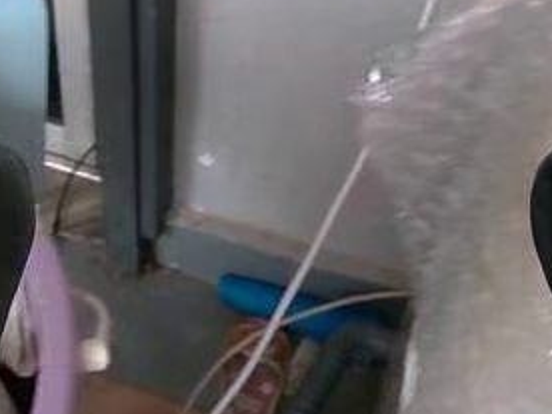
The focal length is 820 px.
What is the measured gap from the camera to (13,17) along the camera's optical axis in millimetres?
435

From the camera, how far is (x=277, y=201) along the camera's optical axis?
3.203 feet

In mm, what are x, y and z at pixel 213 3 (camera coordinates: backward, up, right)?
(-833, 214, -66)

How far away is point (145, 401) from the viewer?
0.958m

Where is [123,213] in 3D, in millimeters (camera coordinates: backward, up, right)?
(-998, -7, -190)

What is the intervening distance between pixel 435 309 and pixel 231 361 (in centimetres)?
76.4

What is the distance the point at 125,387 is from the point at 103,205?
219mm

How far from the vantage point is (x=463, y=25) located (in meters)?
0.174

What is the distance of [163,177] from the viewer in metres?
0.976

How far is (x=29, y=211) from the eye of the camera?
4.27 inches

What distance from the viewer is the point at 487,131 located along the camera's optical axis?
0.188 m

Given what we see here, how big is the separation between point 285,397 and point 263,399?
2.8 cm

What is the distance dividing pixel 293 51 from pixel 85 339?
1.851 ft

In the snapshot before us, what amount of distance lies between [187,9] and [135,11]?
0.060m

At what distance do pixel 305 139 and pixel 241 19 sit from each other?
0.155 meters

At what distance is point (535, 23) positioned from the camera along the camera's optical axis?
0.162 metres

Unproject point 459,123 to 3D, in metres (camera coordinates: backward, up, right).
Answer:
(-0.193, 0.020, 0.043)

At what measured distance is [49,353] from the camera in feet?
1.043
